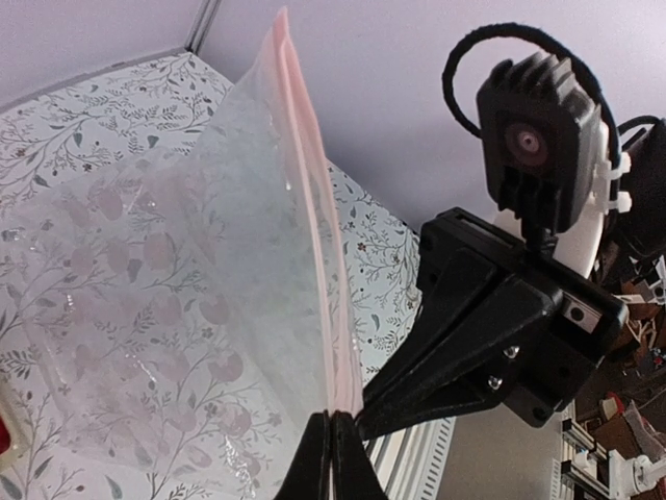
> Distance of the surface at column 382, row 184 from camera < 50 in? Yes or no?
yes
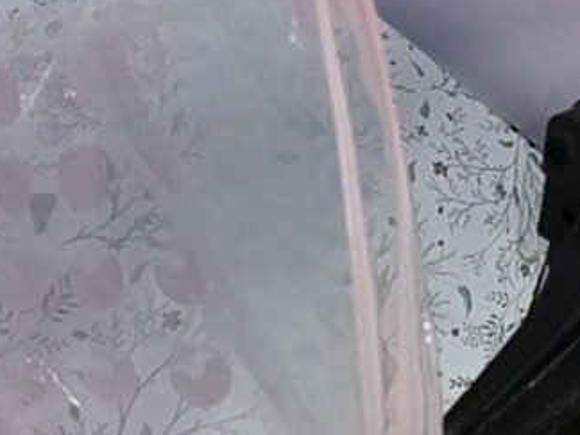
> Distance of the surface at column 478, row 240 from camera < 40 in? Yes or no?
yes
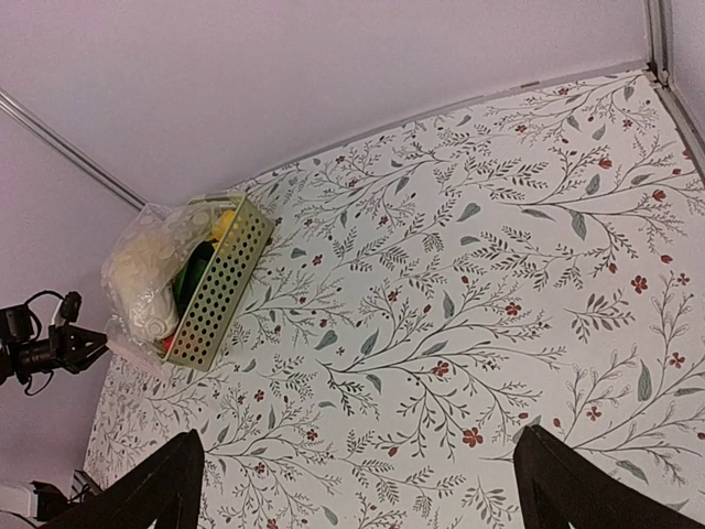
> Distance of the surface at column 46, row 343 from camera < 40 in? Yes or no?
yes
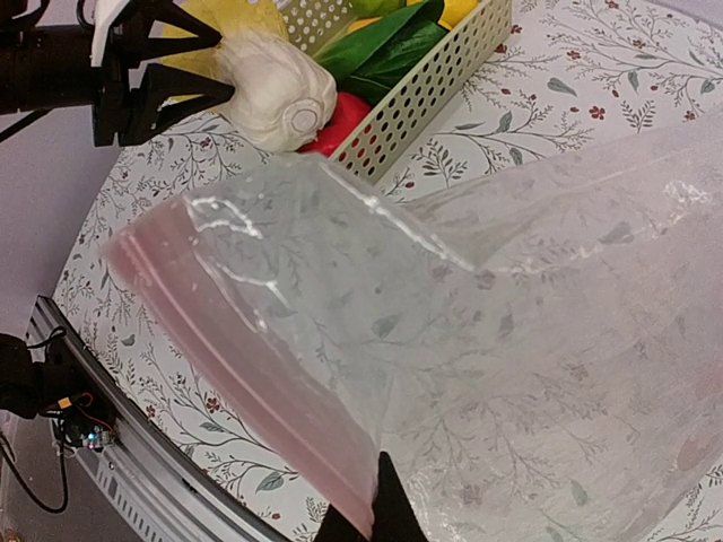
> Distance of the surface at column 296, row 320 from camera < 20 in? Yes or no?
yes
